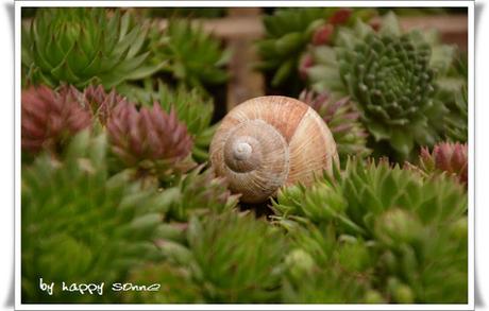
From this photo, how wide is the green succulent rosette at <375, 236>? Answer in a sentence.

Edge to edge, the green succulent rosette at <375, 236> spans 5 cm.

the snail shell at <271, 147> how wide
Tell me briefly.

In reality, the snail shell at <271, 147> is 4 cm wide.

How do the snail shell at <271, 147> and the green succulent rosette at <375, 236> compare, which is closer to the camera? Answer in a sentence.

Between the snail shell at <271, 147> and the green succulent rosette at <375, 236>, the one closer to the camera is the green succulent rosette.

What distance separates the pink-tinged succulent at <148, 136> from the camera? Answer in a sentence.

The camera sees the pink-tinged succulent at <148, 136> at a depth of 31 cm.

